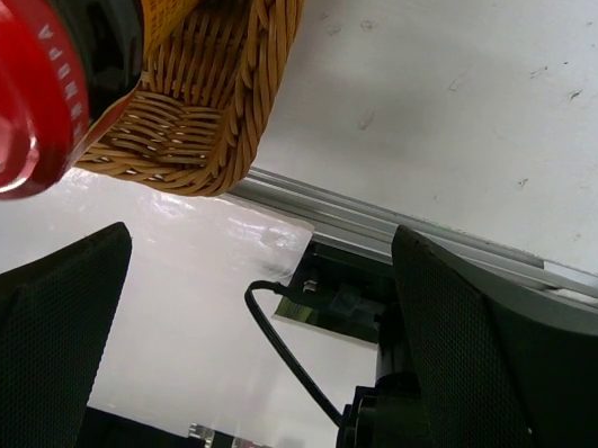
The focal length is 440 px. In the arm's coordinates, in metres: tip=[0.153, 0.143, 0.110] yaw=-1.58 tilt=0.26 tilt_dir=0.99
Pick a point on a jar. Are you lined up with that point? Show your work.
Jar: at (46, 2)
Going straight down, the gripper lands at: (312, 81)
Gap right in the picture: about -0.025 m
Gap up in the picture: about 0.087 m
Picture right, in the arm's axes = (cos(yaw), sin(yaw)) = (cos(-1.58), sin(-1.58)) = (-0.009, -1.000)
Picture up, in the arm's axes = (-sin(yaw), cos(yaw)) = (1.000, -0.009)
Move = gap right * picture right + gap up * picture up = -0.025 * (-0.009, -1.000) + 0.087 * (1.000, -0.009) = (0.087, 0.024) m
Goal = tip + move = (0.153, 0.143) + (0.087, 0.024) = (0.240, 0.167) m
Distance to move = sqrt(0.087^2 + 0.024^2) = 0.090 m
Lined up (within 0.02 m)? 0.090 >= 0.02, so no
